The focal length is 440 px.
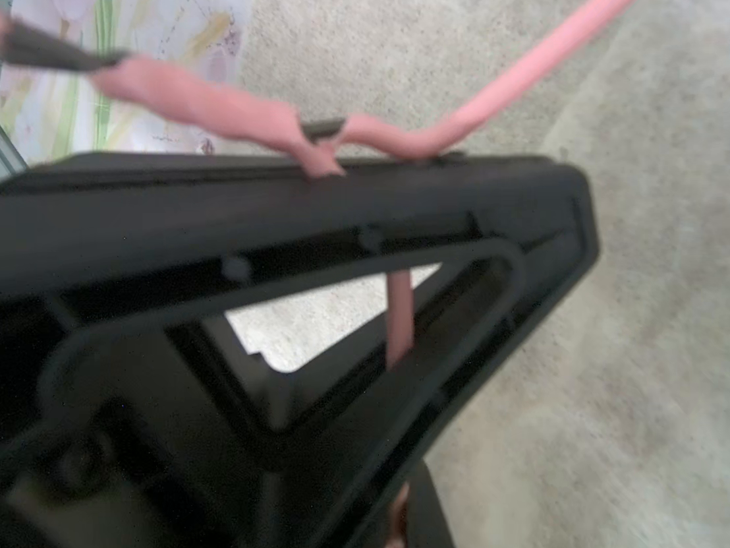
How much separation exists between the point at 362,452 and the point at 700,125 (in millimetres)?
120

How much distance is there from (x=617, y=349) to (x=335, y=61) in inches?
5.68

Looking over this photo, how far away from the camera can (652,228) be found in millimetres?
123

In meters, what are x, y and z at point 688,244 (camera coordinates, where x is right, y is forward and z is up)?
(0.090, 0.118, 0.008)

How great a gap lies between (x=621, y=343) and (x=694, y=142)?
57 mm

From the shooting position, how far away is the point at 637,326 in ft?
0.418

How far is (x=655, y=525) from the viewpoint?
5.15 inches

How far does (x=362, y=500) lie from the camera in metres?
0.074

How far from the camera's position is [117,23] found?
313 millimetres

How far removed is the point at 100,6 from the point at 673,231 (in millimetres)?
387

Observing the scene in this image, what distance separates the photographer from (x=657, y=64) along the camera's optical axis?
0.384ft

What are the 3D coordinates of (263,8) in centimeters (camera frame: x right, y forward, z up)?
(-4.4, 19.1, 11.0)

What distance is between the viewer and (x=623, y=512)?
13.6cm

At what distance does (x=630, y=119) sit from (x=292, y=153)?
0.112m

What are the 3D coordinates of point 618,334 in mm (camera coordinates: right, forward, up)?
(76, 131, -17)

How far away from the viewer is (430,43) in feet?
0.511

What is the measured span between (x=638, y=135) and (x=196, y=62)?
249mm

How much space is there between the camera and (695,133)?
0.114 m
